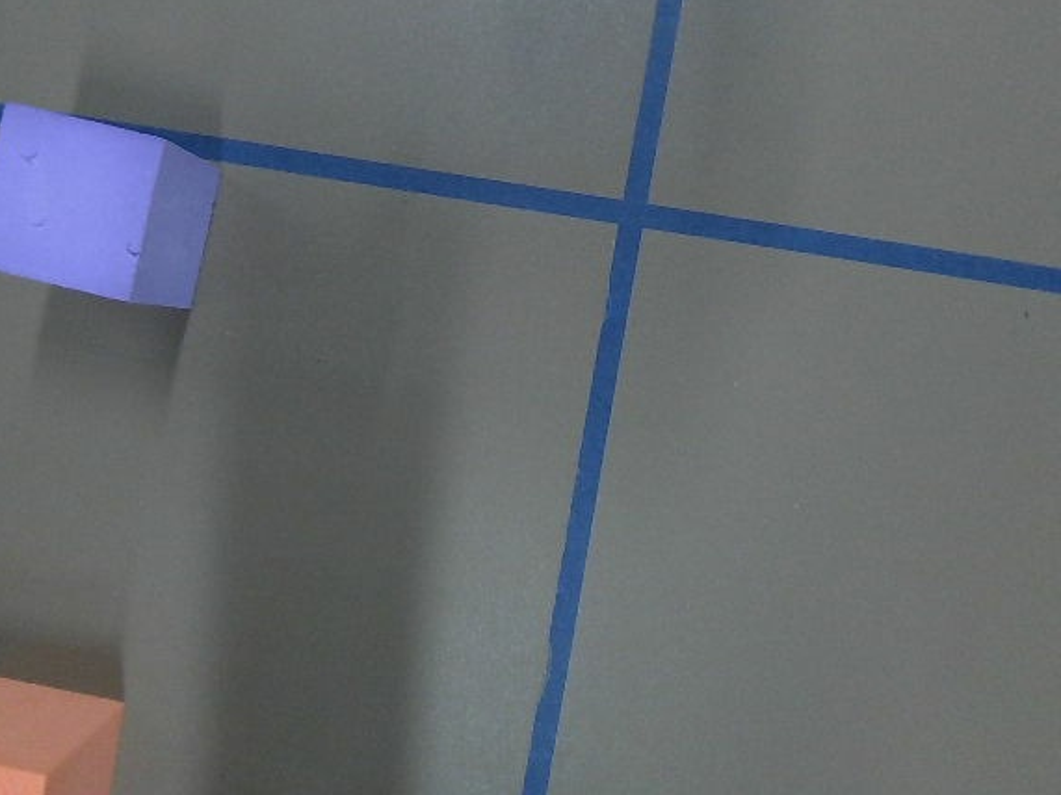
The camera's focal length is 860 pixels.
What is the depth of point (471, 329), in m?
0.357
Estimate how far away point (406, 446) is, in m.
0.359
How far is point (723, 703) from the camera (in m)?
0.353
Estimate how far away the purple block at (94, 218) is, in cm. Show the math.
Physical size ≈ 5.9 cm
Edges: (79, 288), (116, 127)
Size in pixels = √((116 - 79)² + (288 - 127)²) = 165 px
Distance from the camera = focal length × physical size / size in pixels = 860 × 5.9 / 165 = 30.8 cm
